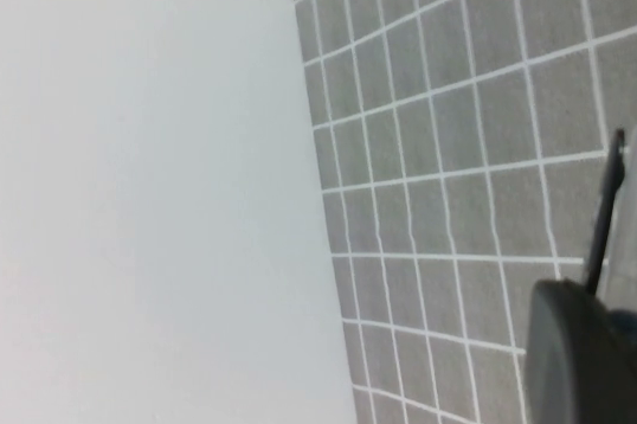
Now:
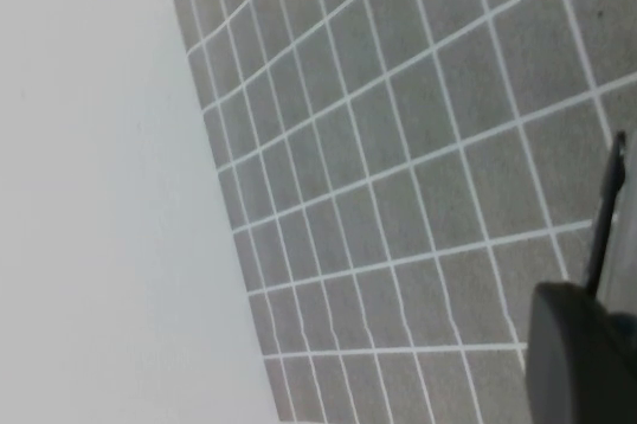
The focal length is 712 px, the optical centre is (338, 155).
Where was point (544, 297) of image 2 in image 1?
on the gripper
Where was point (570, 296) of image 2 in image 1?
on the gripper
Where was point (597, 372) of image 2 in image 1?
on the gripper
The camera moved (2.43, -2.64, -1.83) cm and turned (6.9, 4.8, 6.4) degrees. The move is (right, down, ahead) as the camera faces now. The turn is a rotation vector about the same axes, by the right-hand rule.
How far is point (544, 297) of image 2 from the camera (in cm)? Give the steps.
In image 1: it moves with the camera, so can't triangulate
Depth by eye ≈ 10.5 cm
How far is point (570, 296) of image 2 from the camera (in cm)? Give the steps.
In image 1: it moves with the camera, so can't triangulate
Depth by eye ≈ 10.2 cm
